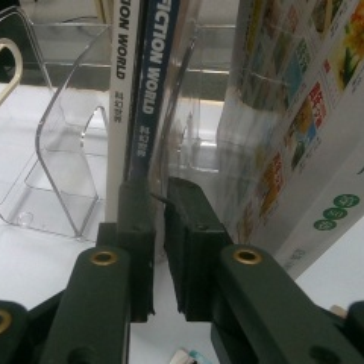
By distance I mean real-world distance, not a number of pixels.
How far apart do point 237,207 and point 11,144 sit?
0.674ft

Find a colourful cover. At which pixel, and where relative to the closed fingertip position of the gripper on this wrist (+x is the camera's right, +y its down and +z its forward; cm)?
(337, 114), offset (5.6, -2.7, -0.4)

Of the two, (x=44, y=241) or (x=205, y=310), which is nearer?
(x=205, y=310)

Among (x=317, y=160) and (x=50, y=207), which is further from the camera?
(x=50, y=207)

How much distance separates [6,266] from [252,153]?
220 millimetres

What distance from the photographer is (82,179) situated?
26.8cm

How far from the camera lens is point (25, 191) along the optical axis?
12.27 inches

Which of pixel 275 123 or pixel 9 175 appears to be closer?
pixel 275 123

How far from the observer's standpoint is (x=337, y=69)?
0.377 ft

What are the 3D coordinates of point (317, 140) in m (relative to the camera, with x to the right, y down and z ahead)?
(0.044, -0.014, 0.118)

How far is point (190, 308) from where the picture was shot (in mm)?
84

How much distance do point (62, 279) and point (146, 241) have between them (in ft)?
0.70

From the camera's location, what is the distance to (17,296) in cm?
24.8

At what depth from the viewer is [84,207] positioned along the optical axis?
28.4 cm

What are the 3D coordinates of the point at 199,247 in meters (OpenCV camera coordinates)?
(0.004, 0.016, 0.080)

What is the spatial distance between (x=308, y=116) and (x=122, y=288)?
0.10 metres

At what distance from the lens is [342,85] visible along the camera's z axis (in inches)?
4.31

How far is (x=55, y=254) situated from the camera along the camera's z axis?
273 mm
